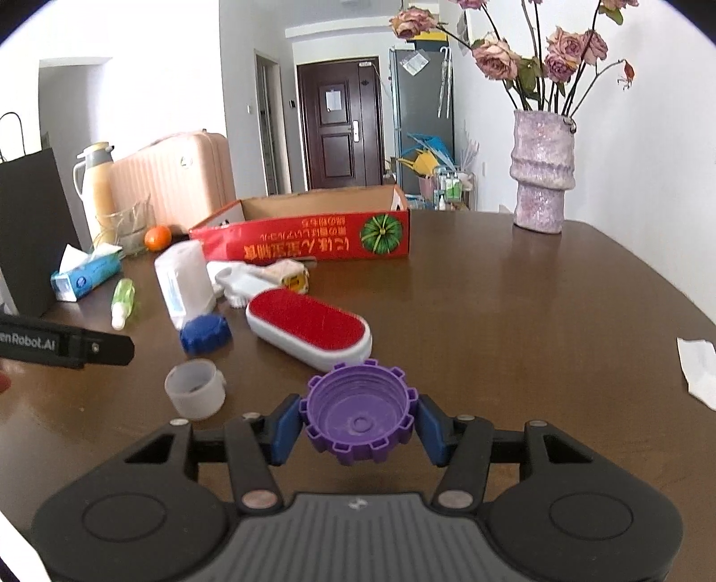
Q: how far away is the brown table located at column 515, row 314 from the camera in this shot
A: About 32.6 cm.
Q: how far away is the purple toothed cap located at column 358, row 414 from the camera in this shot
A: About 14.2 cm.
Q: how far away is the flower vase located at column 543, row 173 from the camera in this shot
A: About 50.5 cm.
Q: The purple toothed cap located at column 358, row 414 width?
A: Something like 4.6 cm.
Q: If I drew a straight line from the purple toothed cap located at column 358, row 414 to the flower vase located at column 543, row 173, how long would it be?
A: Roughly 59.2 cm in a straight line.
